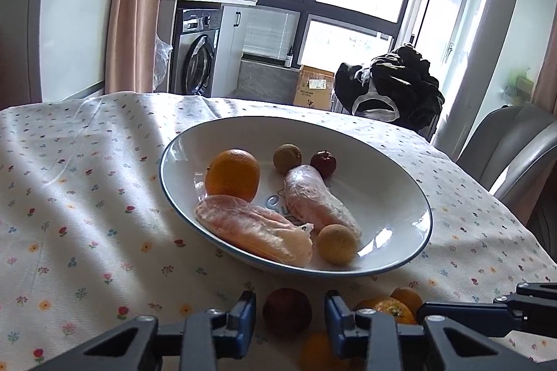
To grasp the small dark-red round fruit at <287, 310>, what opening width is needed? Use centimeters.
About 2.6cm.
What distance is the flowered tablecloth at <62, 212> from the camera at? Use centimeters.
About 18.4cm.
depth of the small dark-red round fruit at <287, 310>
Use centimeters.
About 15.7cm.
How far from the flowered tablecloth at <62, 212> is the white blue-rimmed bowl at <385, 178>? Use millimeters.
About 271mm.
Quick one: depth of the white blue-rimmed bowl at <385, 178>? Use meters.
About 0.279m.
